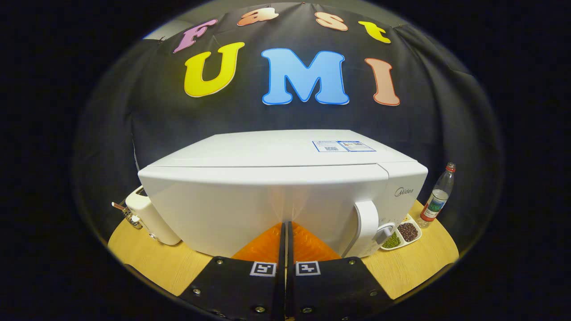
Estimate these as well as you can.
(1) Need to know the nearer one: the closed microwave at (285, 187) or the surface at (401, 93).
(1) the surface at (401, 93)
(2) the closed microwave at (285, 187)
Solution: 2
(2) Which is the far one, the surface at (206, 184) or the knob at (384, 232)?
(1) the surface at (206, 184)
(2) the knob at (384, 232)
Solution: 2
(3) Compare the surface at (338, 212) with the surface at (350, 113): which one is closer to the camera?
(1) the surface at (350, 113)
(2) the surface at (338, 212)
Solution: 2
(4) depth of the surface at (212, 212)
(1) 2.2 centimeters
(2) 4.1 centimeters
(3) 13.7 centimeters
(4) 7.5 centimeters
Solution: 3
(5) What's the range from the camera to the surface at (330, 257)?
(1) 2.1 centimeters
(2) 7.9 centimeters
(3) 4.1 centimeters
Solution: 2
(6) Can you tell how far the surface at (299, 274) is from the camera?
(1) 5.8 centimeters
(2) 3.1 centimeters
(3) 1.6 centimeters
(4) 0.9 centimeters
Solution: 1
(7) What's the spatial distance between the closed microwave at (285, 187) and the surface at (350, 113)?
(1) 52.6 centimeters
(2) 82.9 centimeters
Solution: 1
